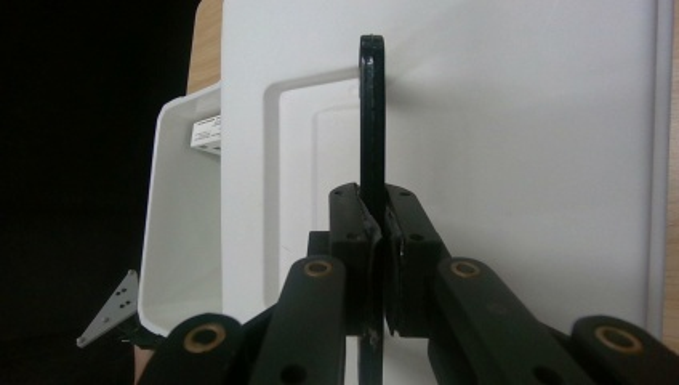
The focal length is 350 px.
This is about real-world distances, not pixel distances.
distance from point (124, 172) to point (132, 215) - 0.141 m
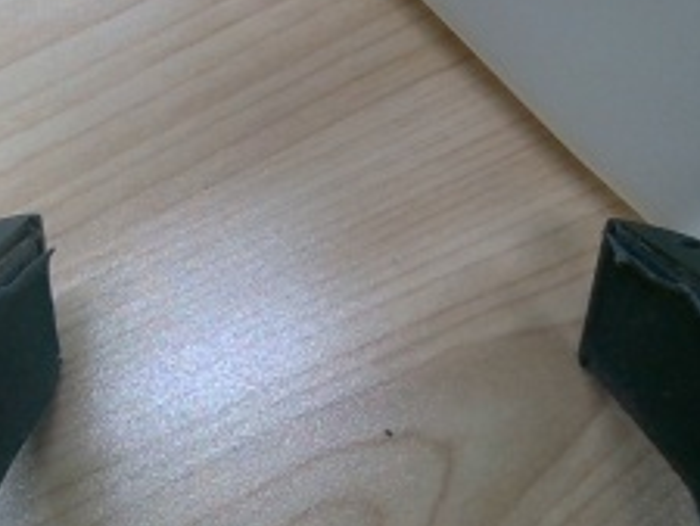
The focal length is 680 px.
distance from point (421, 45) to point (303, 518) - 0.087 m
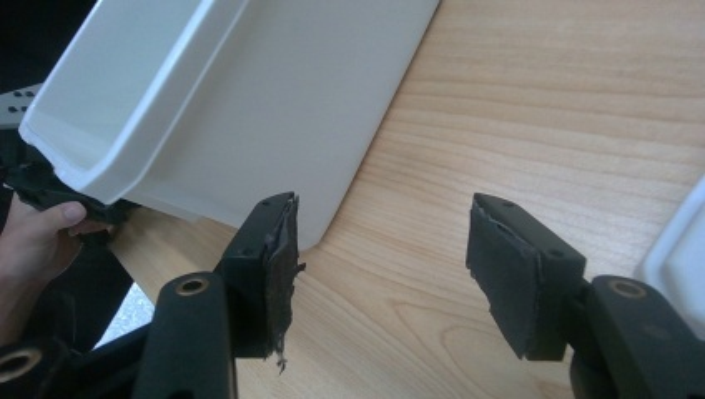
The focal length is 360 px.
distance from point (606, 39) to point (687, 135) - 0.063 m
